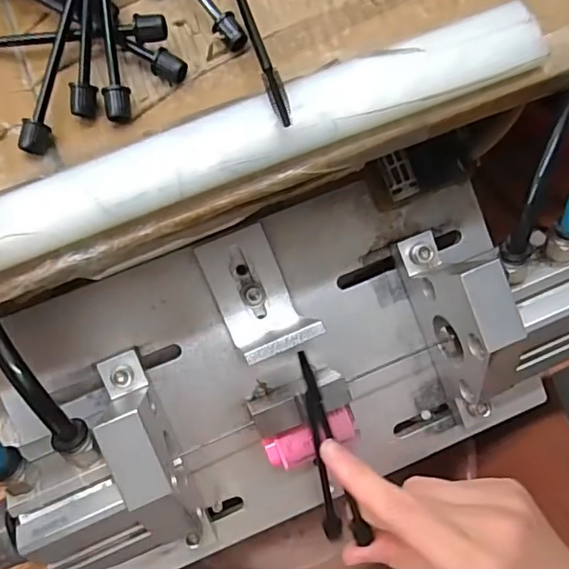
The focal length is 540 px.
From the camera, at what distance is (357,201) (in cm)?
29.8

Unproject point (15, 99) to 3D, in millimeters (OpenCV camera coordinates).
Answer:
(-110, -75, 218)

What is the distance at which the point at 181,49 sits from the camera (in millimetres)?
225

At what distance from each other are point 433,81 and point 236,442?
0.641 ft

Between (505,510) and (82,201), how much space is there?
21.2 centimetres

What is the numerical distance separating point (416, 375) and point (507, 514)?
0.091 metres

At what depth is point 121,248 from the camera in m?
0.203

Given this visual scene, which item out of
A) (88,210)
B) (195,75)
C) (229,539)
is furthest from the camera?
(229,539)

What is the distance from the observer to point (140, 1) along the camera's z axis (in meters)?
0.232

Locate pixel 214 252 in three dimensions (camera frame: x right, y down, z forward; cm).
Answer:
(-3.7, -1.6, 28.0)

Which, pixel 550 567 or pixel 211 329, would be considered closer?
pixel 550 567

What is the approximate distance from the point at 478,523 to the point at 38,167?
0.232m

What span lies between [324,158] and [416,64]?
1.86 inches

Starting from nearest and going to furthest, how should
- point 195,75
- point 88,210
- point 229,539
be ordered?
point 88,210
point 195,75
point 229,539

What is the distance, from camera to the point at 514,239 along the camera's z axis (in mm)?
239

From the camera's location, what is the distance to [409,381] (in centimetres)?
30.1

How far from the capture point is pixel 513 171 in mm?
357

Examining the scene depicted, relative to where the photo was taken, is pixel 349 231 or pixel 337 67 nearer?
pixel 337 67

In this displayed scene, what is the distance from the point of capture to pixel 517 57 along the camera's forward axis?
0.213 metres

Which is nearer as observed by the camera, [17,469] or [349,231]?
[17,469]

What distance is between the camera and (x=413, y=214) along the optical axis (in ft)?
0.992

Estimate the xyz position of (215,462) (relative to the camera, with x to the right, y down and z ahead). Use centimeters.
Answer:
(-3.7, 9.5, 28.1)

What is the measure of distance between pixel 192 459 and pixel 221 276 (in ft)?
0.321
